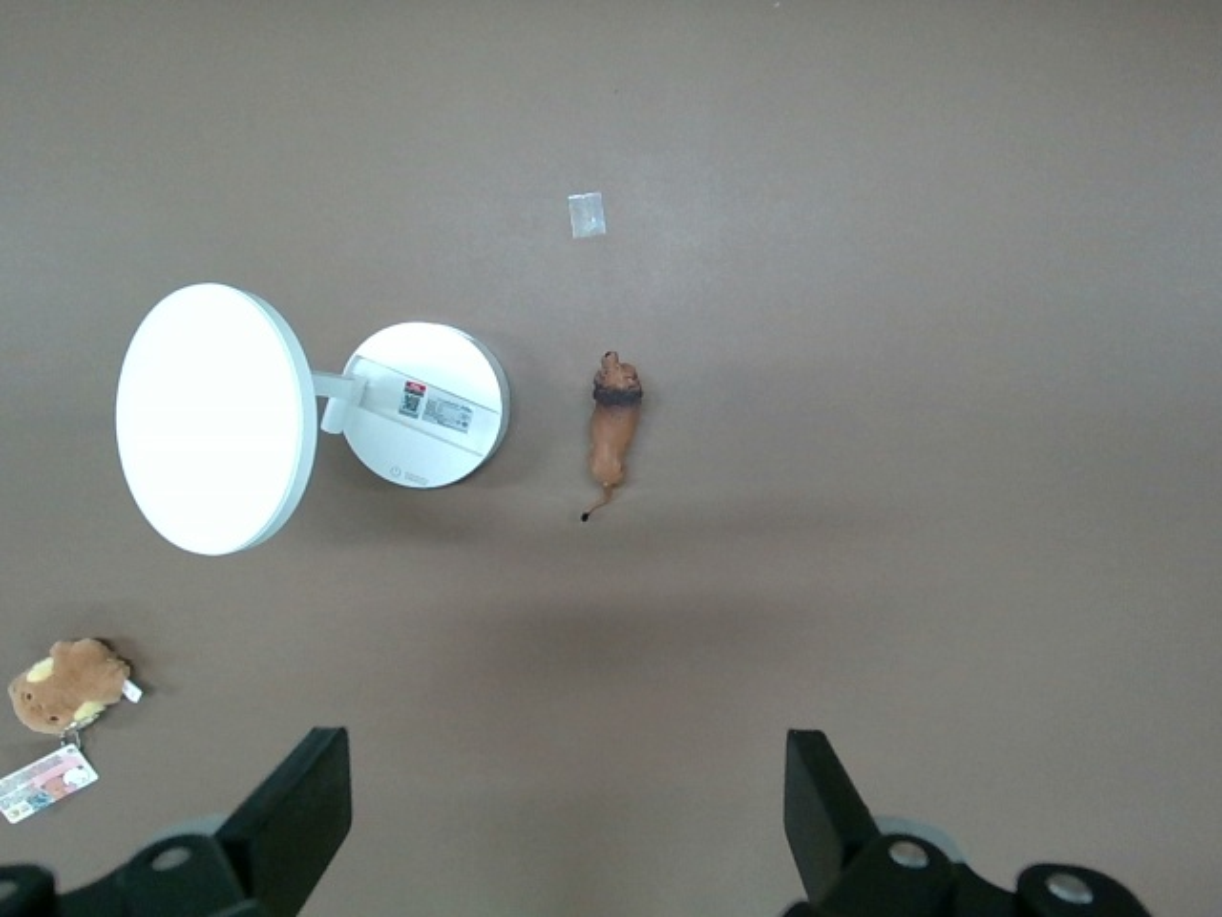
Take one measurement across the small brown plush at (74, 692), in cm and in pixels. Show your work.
True span: about 5.6 cm
Edges: (45, 660), (95, 715)
Apparent span = sqrt((95 - 45)^2 + (715 - 660)^2) = 74 px
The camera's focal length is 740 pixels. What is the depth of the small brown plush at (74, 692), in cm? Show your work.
Depth = focal length * true span / apparent span = 740 * 5.6 / 74 = 56.0 cm
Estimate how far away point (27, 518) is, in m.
0.575
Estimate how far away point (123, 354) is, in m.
0.554
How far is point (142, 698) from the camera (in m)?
0.595
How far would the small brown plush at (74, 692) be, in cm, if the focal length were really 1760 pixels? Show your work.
Depth = focal length * true span / apparent span = 1760 * 5.6 / 74 = 133.2 cm
